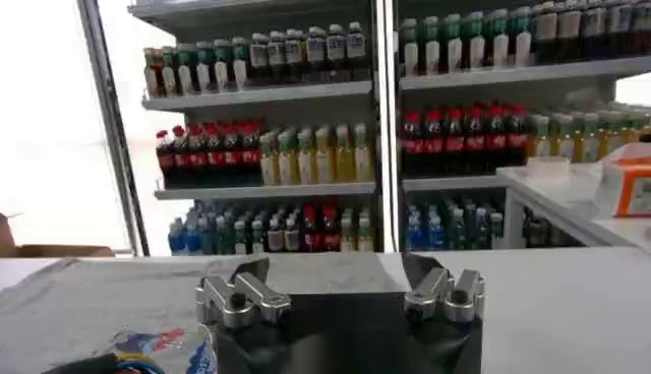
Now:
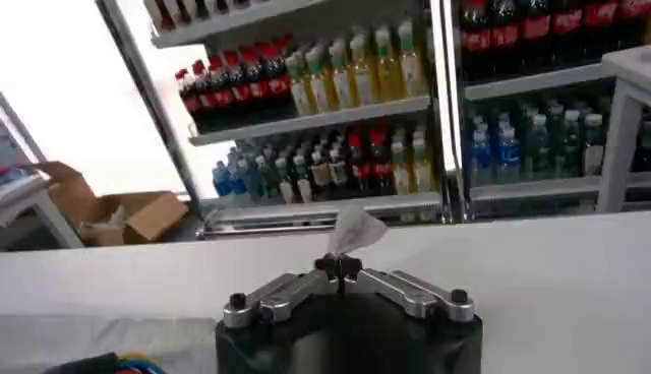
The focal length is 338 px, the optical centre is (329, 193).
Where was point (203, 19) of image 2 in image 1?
[194, 94]
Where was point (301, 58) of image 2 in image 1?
[273, 138]
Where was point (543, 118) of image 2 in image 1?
[461, 211]
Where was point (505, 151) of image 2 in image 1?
[432, 235]
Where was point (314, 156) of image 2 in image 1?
[272, 222]
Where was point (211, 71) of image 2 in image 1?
[189, 136]
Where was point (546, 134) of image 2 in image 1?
[463, 225]
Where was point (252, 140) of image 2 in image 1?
[212, 204]
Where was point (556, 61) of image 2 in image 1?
[469, 170]
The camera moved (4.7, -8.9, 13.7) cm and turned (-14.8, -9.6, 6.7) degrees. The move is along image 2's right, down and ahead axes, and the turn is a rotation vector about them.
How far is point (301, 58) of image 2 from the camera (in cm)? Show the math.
Match in image 1: (273, 138)
Lens distortion: small
Without the rotation = (273, 138) rotated by (14.8, 9.6, -6.7) degrees = (317, 48)
Parallax in x = 317 - 301 = 16 px
Pixels from centre = 317 - 329 = -12 px
Depth = (focal length * move right - pixels from centre * move ahead) / parallax = (338 * 4.7 - (-12) * 13.7) / 16 = (1588.6 - (-164.4)) / 16 = 1753 / 16 = 109.6 cm
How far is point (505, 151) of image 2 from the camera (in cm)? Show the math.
Match in image 1: (432, 235)
Lens distortion: small
Without the rotation = (432, 235) rotated by (14.8, 9.6, -6.7) degrees = (498, 130)
Parallax in y = 130 - 151 = -21 px
Pixels from centre = 130 - 193 = -63 px
Depth = (focal length * move down - pixels from centre * move ahead) / parallax = (338 * (-8.9) - (-63) * 13.7) / (-21) = (-3008.2 - (-863.1)) / (-21) = -2145.1 / (-21) = 102.1 cm
